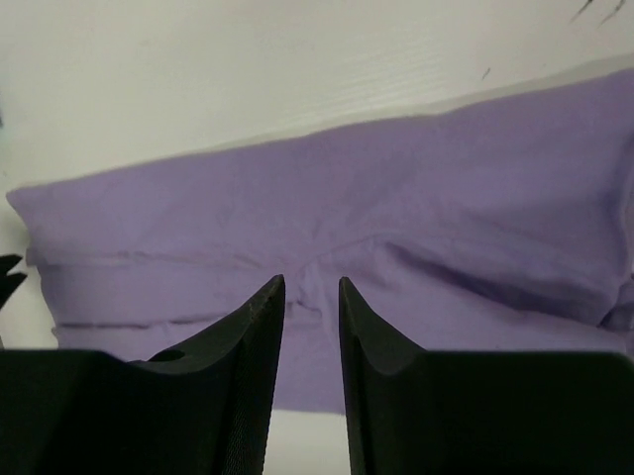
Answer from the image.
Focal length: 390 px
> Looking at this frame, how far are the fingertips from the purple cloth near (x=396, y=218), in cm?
14
